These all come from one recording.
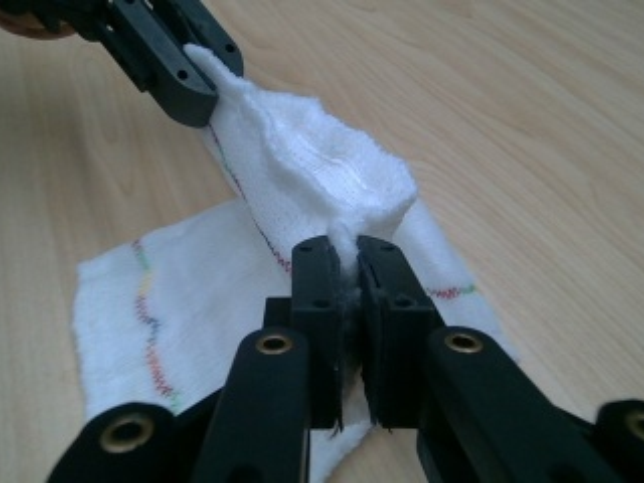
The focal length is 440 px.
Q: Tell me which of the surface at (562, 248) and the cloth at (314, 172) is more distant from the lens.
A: the surface at (562, 248)
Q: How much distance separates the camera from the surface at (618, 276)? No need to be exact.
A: 21 cm
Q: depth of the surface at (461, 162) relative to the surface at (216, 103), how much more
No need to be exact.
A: 11 cm
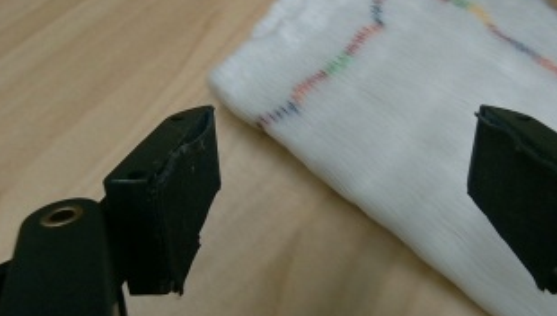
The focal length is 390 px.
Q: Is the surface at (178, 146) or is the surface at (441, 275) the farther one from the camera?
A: the surface at (441, 275)
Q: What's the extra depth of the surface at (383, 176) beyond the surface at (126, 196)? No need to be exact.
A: 7 cm
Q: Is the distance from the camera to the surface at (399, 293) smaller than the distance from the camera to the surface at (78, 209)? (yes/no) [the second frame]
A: no
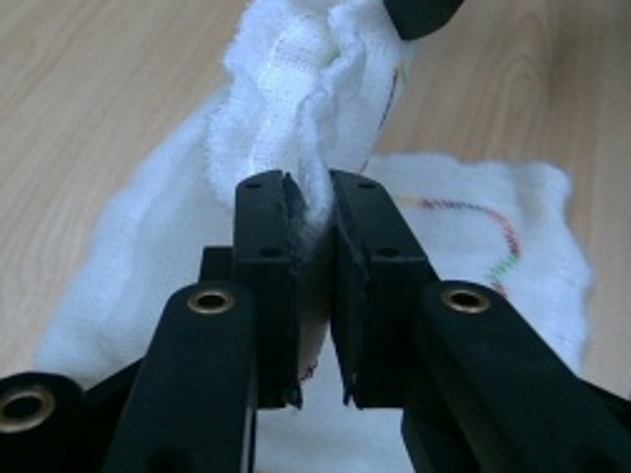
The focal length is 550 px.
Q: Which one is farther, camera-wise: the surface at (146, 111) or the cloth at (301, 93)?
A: the surface at (146, 111)
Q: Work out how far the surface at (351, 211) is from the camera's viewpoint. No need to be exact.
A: 9 cm
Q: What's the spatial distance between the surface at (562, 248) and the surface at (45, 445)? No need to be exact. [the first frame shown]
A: 24 cm
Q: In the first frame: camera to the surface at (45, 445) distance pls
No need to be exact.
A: 16 cm
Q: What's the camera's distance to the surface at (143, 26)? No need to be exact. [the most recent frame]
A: 28 cm
